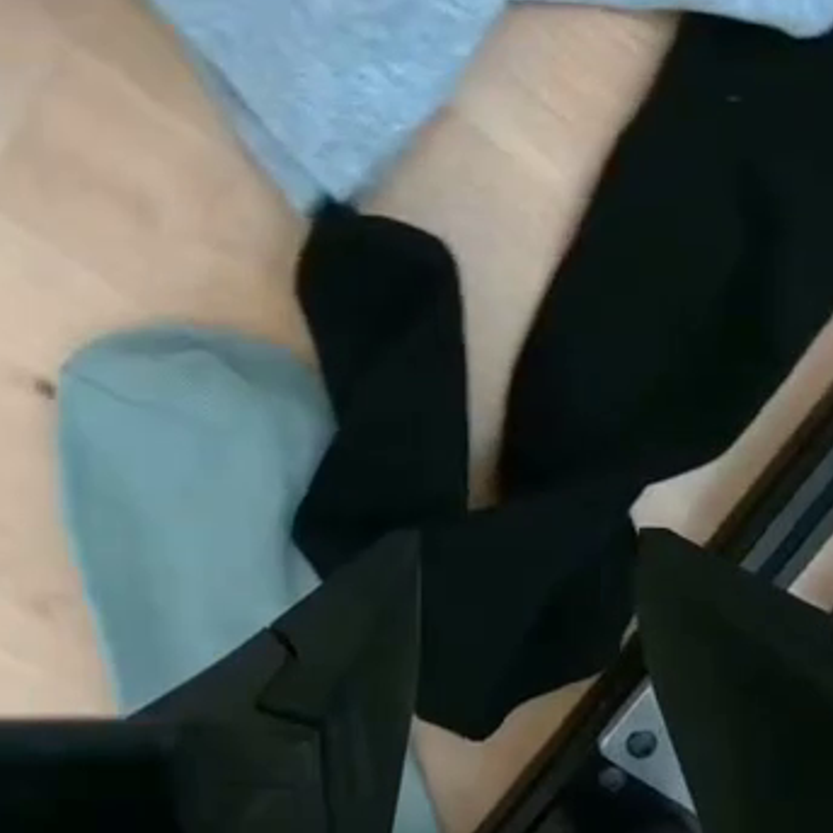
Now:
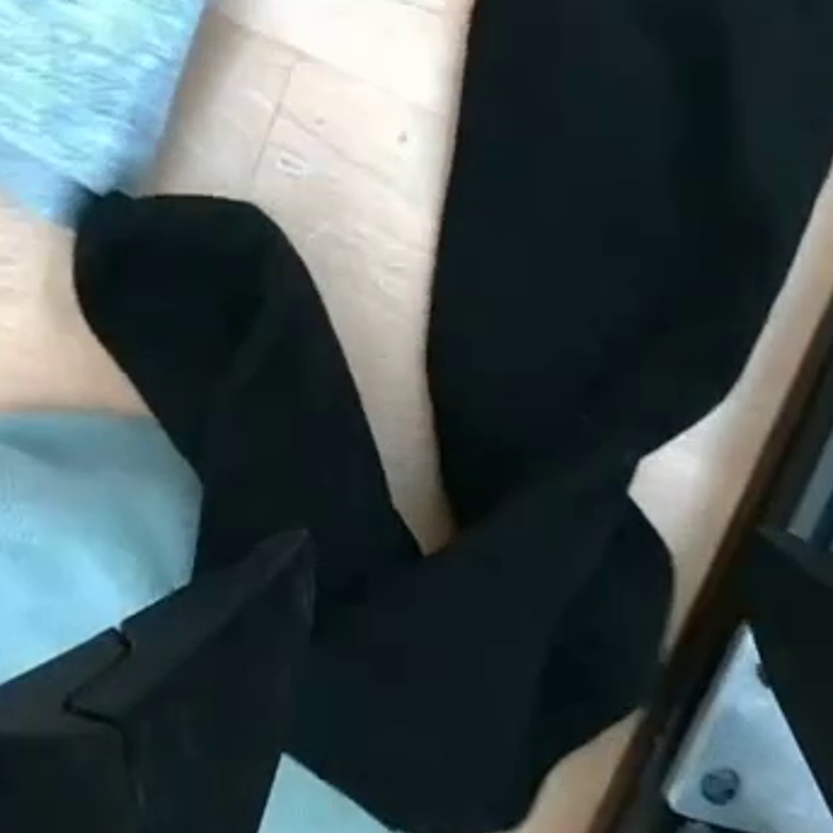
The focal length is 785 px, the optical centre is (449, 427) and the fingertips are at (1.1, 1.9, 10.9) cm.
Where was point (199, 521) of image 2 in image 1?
[328, 448]
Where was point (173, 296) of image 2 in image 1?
[362, 284]
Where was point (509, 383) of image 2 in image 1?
[570, 405]
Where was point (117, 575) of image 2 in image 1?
[263, 464]
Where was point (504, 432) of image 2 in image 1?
[557, 438]
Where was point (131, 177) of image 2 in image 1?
[360, 198]
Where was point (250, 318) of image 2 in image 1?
[411, 322]
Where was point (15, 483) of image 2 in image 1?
[214, 383]
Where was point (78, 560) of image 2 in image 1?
[240, 448]
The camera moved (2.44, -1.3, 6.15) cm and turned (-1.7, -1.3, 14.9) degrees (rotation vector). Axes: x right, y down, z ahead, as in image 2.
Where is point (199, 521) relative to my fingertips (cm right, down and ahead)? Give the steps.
Same point in image 1: (328, 448)
Lens distortion: small
Corrected for the turn = (328, 448) rotated by (1.7, 1.3, -14.9) degrees = (352, 453)
Shift in x = 352 - 199 = 153 px
Pixels from centre = 352 - 449 = -97 px
Depth = (focal length · move right - pixels from centre · move ahead) / shift = (785 · 2.44 - (-97) · 6.15) / 153 = (1915.4 - (-596.55)) / 153 = 2511.95 / 153 = 16.4 cm
Right of the camera = (x - centre x) · depth / focal length = (199 - 449) · 16.4 / 785 = -5.2 cm
Down from the camera = (y - centre y) · depth / focal length = (521 - 427) · 16.4 / 785 = 2.0 cm
From the fingertips = (right, down, depth) - fingertips = (-5.2, 2.0, 16.4) - (1.1, 1.9, 10.9) = (-6.3, 0.1, 5.5) cm
Would the fingertips close on that exact spot? no
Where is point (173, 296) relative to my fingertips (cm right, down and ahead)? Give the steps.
Same point in image 1: (362, 284)
Lens distortion: small
Corrected for the turn = (362, 284) rotated by (1.7, 1.3, -14.9) degrees = (342, 286)
Shift in x = 342 - 173 = 169 px
Pixels from centre = 342 - 449 = -107 px
Depth = (focal length · move right - pixels from centre · move ahead) / shift = (785 · 2.44 - (-107) · 6.15) / 169 = (1915.4 - (-658.05)) / 169 = 2573.45 / 169 = 15.2 cm
Right of the camera = (x - centre x) · depth / focal length = (173 - 449) · 15.2 / 785 = -5.3 cm
Down from the camera = (y - centre y) · depth / focal length = (296 - 427) · 15.2 / 785 = -2.5 cm
From the fingertips = (right, down, depth) - fingertips = (-5.3, -2.5, 15.2) - (1.1, 1.9, 10.9) = (-6.4, -4.4, 4.3) cm
Would the fingertips close on that exact spot? no
